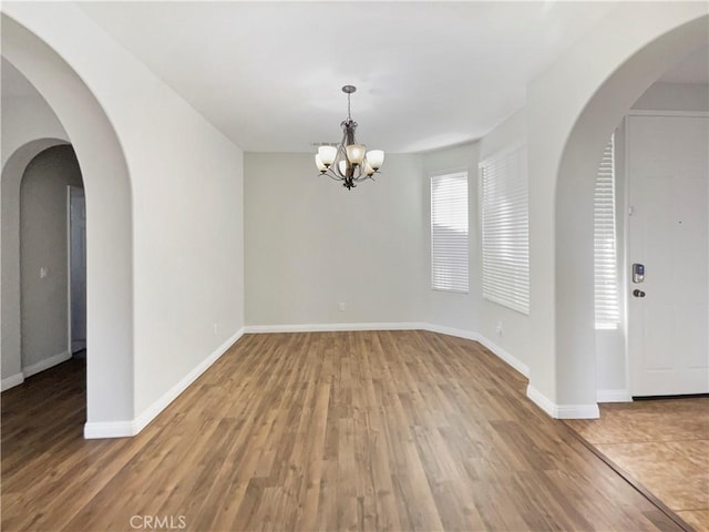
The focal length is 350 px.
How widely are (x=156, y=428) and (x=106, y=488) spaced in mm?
650

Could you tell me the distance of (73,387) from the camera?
344 centimetres

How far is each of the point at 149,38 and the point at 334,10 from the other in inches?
51.3

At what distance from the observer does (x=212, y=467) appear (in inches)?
83.8

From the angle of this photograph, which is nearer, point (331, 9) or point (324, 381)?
point (331, 9)

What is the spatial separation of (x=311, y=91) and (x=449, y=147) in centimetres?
267

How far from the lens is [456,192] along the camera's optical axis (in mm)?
5160

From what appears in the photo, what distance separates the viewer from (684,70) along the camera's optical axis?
2793mm

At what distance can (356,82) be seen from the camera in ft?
9.89

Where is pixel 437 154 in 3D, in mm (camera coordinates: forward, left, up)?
(5371, -1278, 1724)

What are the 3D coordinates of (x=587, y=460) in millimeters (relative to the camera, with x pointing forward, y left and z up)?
(2178, -1464, -1221)

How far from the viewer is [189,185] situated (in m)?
3.53

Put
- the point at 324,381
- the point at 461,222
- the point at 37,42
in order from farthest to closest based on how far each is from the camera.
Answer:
the point at 461,222
the point at 324,381
the point at 37,42

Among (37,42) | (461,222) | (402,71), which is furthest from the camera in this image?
(461,222)

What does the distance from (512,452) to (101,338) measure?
9.67 feet

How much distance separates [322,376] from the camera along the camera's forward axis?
3629 millimetres

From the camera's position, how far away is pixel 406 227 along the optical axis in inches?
220

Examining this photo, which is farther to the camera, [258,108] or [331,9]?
[258,108]

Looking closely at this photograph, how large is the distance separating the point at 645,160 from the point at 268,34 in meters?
3.23

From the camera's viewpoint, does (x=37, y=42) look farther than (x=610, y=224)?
No

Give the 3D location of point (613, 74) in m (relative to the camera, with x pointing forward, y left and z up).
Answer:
(2.13, -1.59, 1.17)

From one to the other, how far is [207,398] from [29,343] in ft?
7.73

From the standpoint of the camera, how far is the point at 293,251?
5562 millimetres
